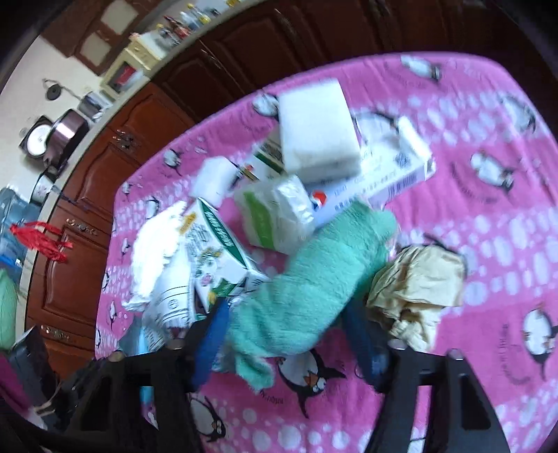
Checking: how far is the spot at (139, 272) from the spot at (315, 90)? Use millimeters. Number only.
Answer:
214
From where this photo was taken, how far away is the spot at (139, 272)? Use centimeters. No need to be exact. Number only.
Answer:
16
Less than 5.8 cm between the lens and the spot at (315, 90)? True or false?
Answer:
False
